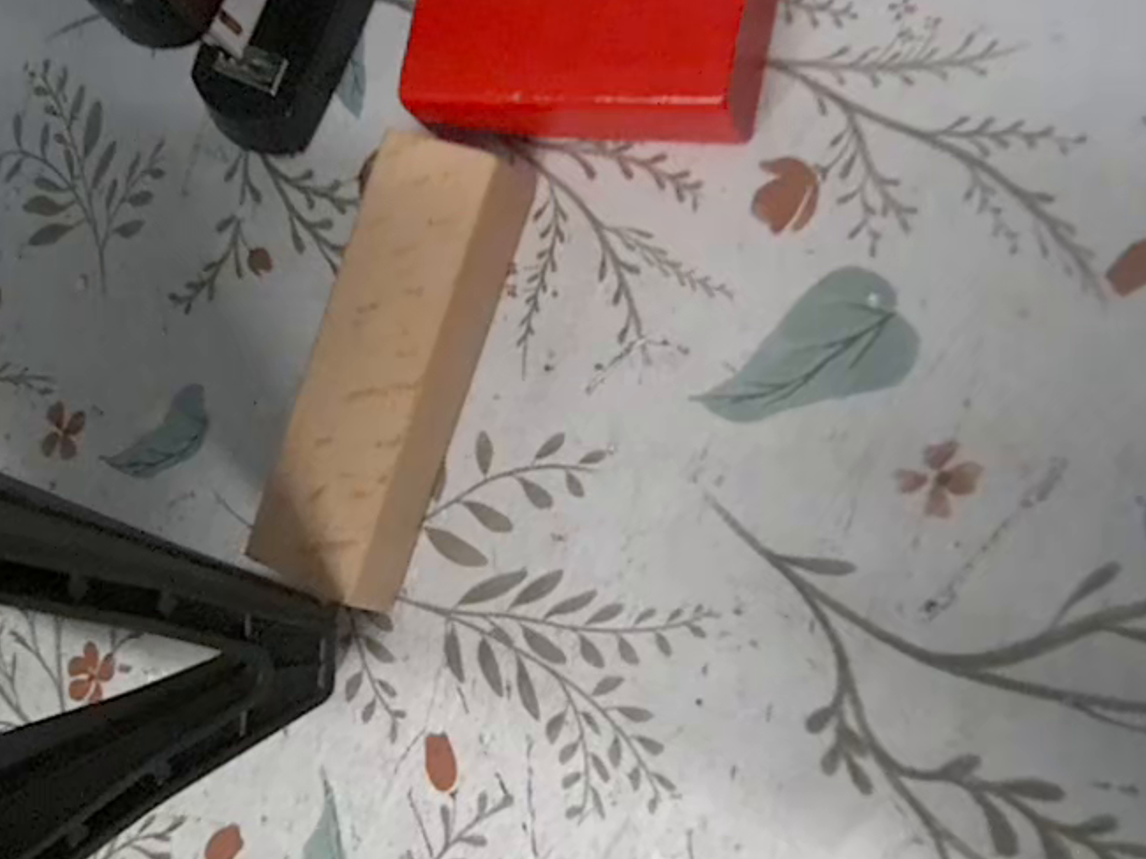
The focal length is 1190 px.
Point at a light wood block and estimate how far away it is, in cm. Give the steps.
Pixel: (445, 203)
Edge pixels: (314, 344), (466, 395)
Size in pixels = sqrt((466 - 314)**2 + (395 - 344)**2) = 160 px
True size ~ 2.8 cm
Distance = focal length * true size / size in pixels = 1190 * 2.8 / 160 = 20.8 cm
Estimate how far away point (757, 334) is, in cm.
19.0
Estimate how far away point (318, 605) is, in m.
0.196
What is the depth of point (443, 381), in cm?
20.3
